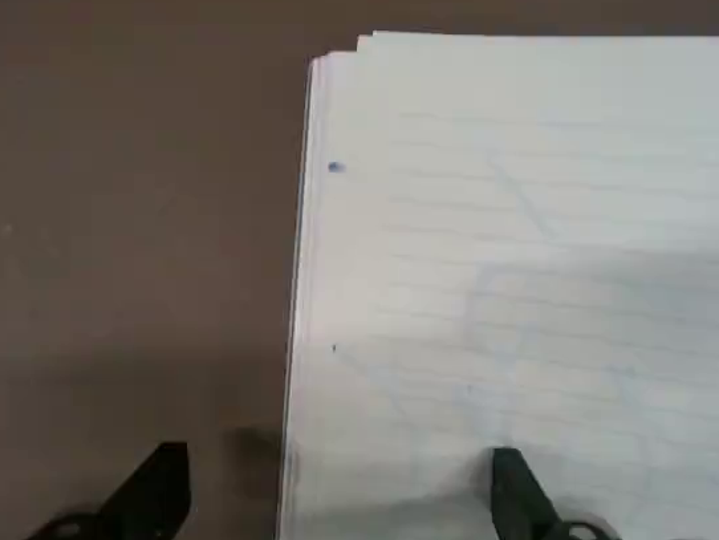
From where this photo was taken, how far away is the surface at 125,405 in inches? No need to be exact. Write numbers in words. six inches
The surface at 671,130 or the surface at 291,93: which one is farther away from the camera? the surface at 291,93
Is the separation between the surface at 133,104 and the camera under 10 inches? yes
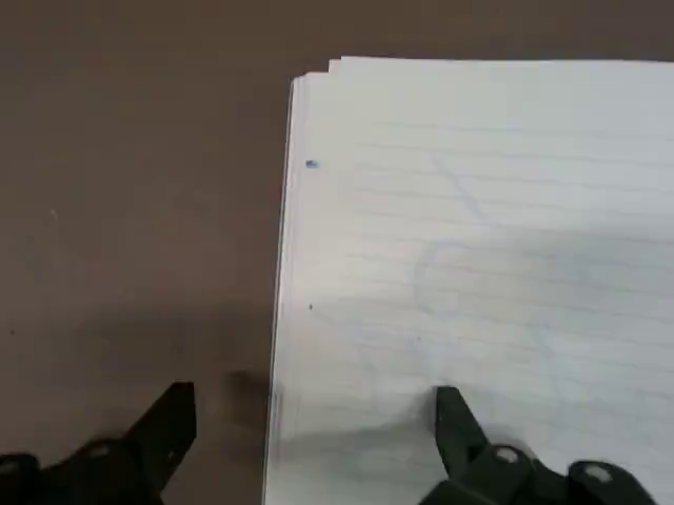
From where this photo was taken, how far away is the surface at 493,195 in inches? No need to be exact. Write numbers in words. six inches
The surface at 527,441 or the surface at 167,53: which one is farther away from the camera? the surface at 167,53
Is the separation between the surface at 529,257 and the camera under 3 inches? no
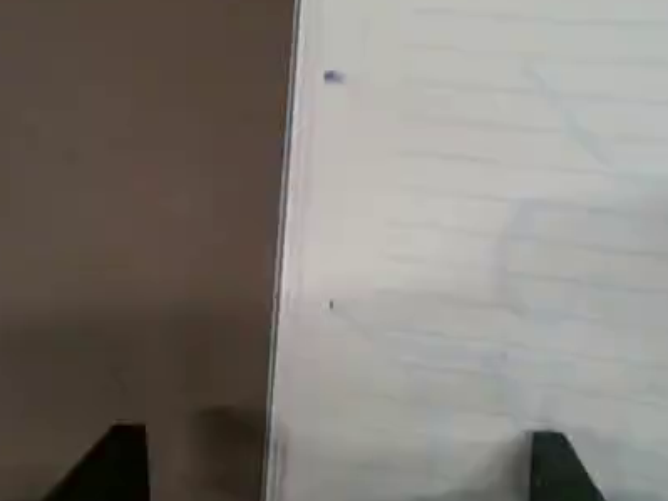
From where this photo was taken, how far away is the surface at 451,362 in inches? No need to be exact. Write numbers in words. six inches
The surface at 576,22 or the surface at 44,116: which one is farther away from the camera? the surface at 44,116
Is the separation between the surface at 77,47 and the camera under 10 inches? yes
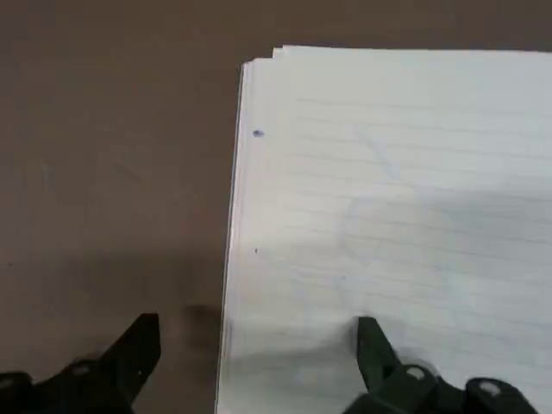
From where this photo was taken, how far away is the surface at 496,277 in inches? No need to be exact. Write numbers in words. five inches
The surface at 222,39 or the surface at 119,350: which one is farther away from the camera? the surface at 222,39
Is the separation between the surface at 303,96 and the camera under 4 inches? no
